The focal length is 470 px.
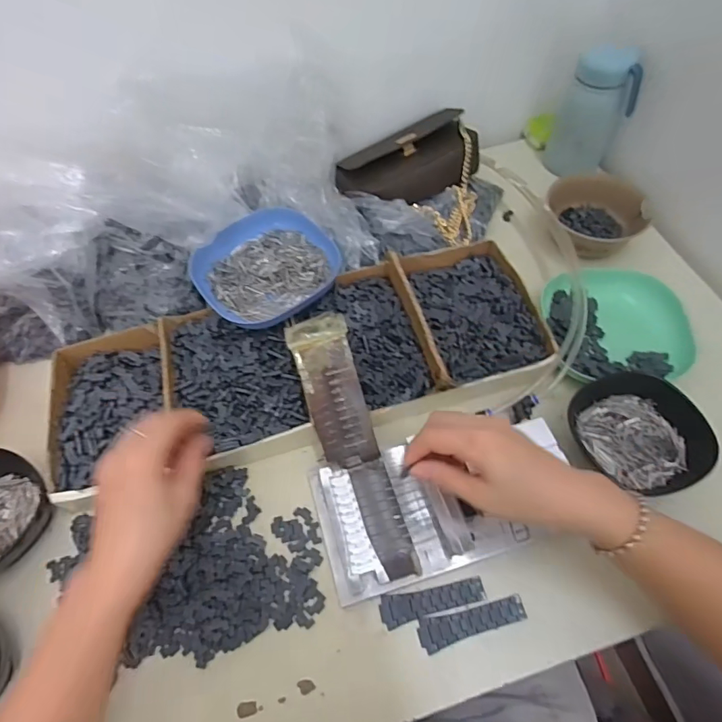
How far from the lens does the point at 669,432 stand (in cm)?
41.5

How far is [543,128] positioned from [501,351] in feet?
1.21

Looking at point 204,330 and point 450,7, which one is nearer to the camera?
point 204,330

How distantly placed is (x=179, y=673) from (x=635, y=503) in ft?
1.18

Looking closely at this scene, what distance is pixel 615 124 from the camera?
560mm

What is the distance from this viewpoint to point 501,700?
0.47m

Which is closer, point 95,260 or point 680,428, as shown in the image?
point 680,428

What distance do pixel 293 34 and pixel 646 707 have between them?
1.38 meters

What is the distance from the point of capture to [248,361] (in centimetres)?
46.4

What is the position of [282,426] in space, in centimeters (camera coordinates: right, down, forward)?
(-7.3, 6.1, 43.5)

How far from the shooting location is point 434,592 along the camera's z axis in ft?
1.26

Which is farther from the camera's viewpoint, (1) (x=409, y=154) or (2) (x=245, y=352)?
(1) (x=409, y=154)

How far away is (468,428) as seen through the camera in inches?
12.34

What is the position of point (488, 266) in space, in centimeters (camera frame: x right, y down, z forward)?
(14.2, -10.5, 52.4)

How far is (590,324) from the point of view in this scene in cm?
50.2

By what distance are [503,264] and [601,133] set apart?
0.761 ft

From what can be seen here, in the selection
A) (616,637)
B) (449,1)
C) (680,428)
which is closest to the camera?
(616,637)

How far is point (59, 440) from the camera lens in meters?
0.44

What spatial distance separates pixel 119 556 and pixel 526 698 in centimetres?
42.4

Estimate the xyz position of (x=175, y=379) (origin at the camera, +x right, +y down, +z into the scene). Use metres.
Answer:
(-0.179, 0.018, 0.451)

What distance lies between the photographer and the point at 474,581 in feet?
1.26

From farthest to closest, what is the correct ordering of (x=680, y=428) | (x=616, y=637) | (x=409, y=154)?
(x=409, y=154)
(x=680, y=428)
(x=616, y=637)

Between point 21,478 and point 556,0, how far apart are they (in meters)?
0.84
